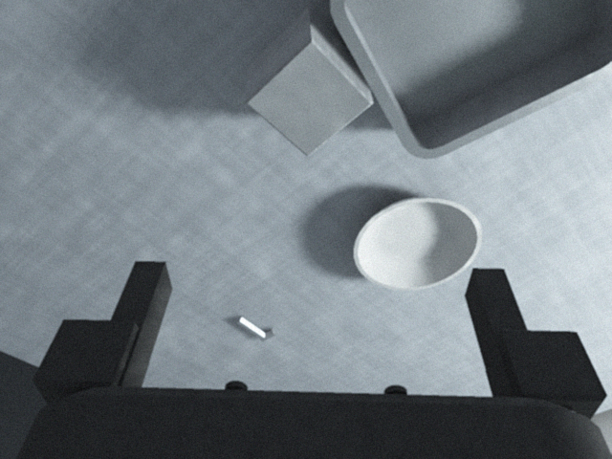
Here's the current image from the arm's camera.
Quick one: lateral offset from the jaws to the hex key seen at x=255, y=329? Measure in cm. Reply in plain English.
Relative to the jaws, the side-to-side position of the hex key seen at x=255, y=329 is 5.0 cm to the left.

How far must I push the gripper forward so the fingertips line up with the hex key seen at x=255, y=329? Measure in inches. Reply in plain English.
The approach depth from the fingertips to the hex key seen at x=255, y=329 is about 5.9 in.

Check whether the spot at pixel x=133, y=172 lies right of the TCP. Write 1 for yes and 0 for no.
0

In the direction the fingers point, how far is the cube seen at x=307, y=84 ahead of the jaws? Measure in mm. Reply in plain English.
Counting only the direction the gripper points, the cube seen at x=307, y=84 is ahead of the jaw tips by 107 mm.

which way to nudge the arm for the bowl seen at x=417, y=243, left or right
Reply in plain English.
To grasp the bowl seen at x=417, y=243, the jaws have to slide right.

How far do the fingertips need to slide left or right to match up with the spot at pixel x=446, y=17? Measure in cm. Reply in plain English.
Compared with the fingertips, the spot at pixel x=446, y=17 sits off to the side by 6.2 cm to the right.

